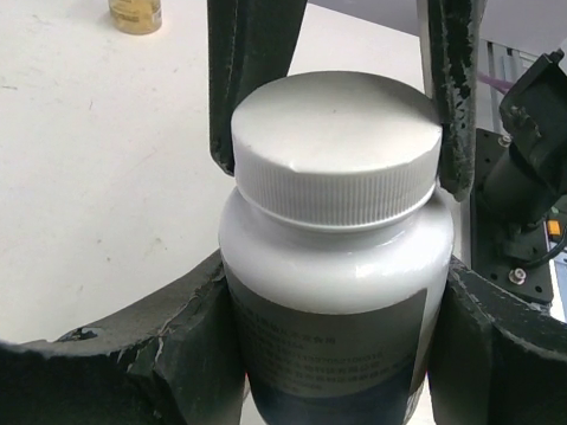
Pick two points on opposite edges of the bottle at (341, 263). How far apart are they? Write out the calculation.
Actual size ~ 4.5 cm
Opposite edges: (224, 263), (448, 263)
Size in the image = 448 - 224 = 224 px
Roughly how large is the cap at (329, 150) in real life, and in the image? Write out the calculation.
Actual size ~ 3.6 cm
Opposite edges: (233, 150), (438, 150)
Size in the image = 438 - 233 = 205 px
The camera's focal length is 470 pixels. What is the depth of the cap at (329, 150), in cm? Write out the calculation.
Depth = focal length * actual size / size in the image = 470 * 3.6 / 205 = 8.3 cm
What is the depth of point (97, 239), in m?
0.33
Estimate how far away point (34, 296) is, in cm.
29.4
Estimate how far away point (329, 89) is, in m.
0.09
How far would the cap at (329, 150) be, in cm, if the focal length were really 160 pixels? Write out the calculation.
Depth = focal length * actual size / size in the image = 160 * 3.6 / 205 = 2.8 cm
